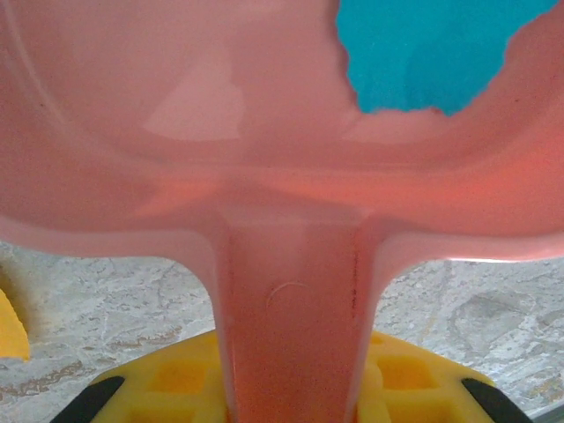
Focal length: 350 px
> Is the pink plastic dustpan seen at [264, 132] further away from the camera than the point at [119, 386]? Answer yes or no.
yes
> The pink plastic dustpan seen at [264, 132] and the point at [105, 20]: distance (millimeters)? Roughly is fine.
43 mm
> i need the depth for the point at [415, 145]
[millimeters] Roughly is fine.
83 mm
